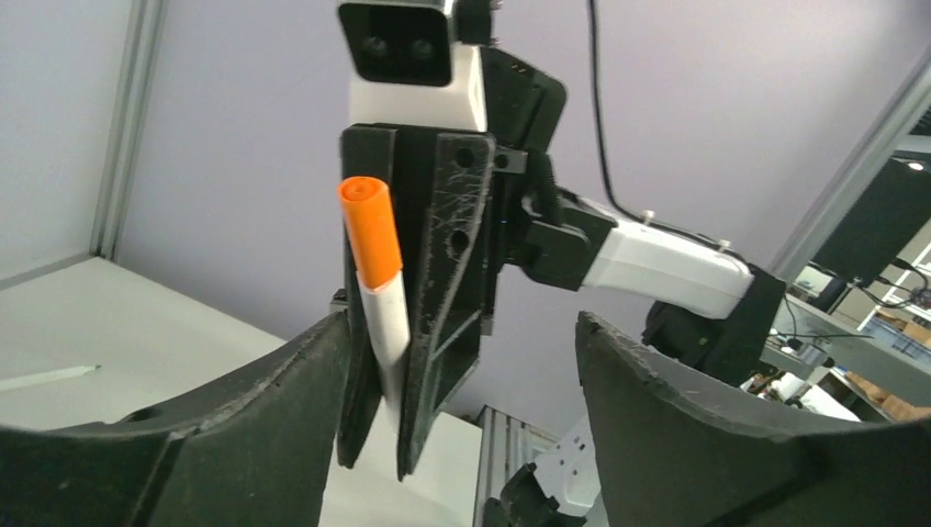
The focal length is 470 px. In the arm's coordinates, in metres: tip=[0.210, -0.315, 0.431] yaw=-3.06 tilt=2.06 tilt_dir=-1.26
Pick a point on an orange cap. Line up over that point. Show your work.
Orange cap: pixel (367, 211)
Spot straight below the gripper: (431, 388)
Offset right in the image ~ -0.038 m
Offset up in the image ~ -0.021 m, after correcting for the viewing angle (in raw pixels, the point is above the landing spot)
Image right, in the arm's axes = (cos(yaw), sin(yaw)) = (cos(-3.06), sin(-3.06)) = (-0.997, -0.082)
Image up, in the arm's axes = (-sin(yaw), cos(yaw)) = (0.082, -0.997)
Move = offset right * image right + offset up * image up = -0.038 * (-0.997, -0.082) + (-0.021) * (0.082, -0.997) = (0.036, 0.024) m
Target = tip + move = (0.210, -0.315) + (0.036, 0.024) = (0.246, -0.291) m
Length of the move = sqrt(0.036**2 + 0.024**2) = 0.043 m
Lined up before the move (within 0.02 m)? 0.043 >= 0.02, so no
